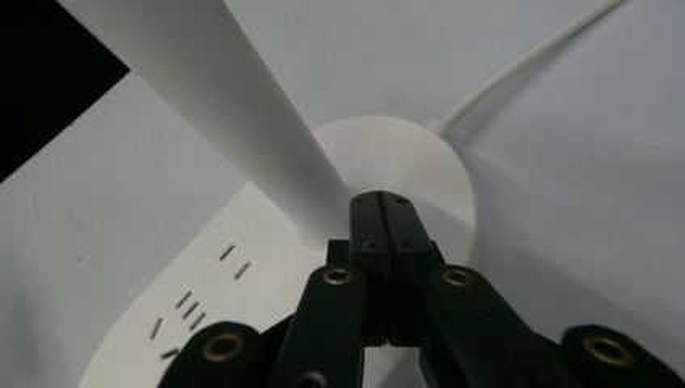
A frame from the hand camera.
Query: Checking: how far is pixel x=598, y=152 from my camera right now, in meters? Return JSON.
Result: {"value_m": 0.139}
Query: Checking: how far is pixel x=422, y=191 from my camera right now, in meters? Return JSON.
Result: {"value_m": 0.123}
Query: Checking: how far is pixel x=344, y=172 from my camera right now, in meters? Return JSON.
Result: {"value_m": 0.141}
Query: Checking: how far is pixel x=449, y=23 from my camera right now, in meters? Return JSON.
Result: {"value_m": 0.210}
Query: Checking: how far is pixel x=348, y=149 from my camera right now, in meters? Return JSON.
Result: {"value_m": 0.146}
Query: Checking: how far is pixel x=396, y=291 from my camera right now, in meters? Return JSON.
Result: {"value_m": 0.073}
